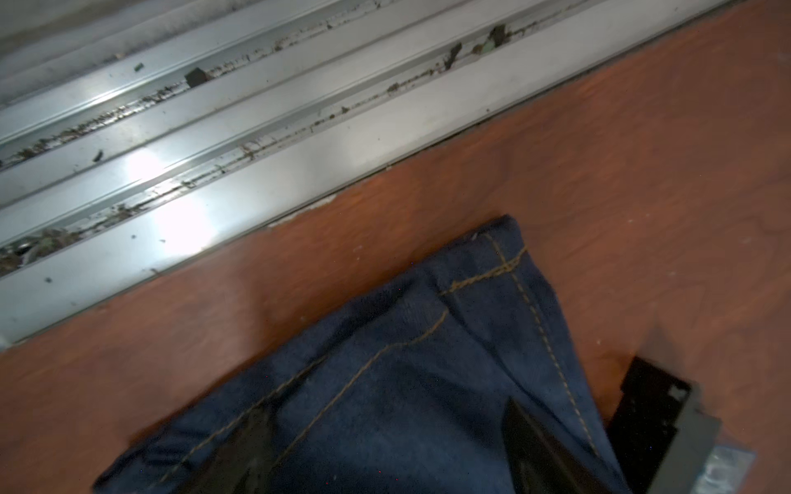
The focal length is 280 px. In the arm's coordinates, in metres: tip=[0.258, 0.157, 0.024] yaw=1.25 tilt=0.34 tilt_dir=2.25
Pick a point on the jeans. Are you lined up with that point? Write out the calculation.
Jeans: pixel (402, 376)
Where the gripper would land: (382, 403)
Gap right in the image ≈ 0.008 m
Gap up in the image ≈ 0.008 m
Image right, in the arm's axes = (cos(yaw), sin(yaw)) = (cos(1.25), sin(1.25)) = (0.315, 0.949)
Image up, in the arm's axes = (-sin(yaw), cos(yaw)) = (-0.949, 0.315)
Move = gap right × image right + gap up × image up = 0.008 × (0.315, 0.949) + 0.008 × (-0.949, 0.315) = (-0.005, 0.010) m
Target = tip + move = (0.258, 0.157) + (-0.005, 0.010) = (0.253, 0.167) m
Distance to move = √((-0.005)² + 0.010²) = 0.011 m
Lined up (within 0.02 m)? 0.011 < 0.02, so yes
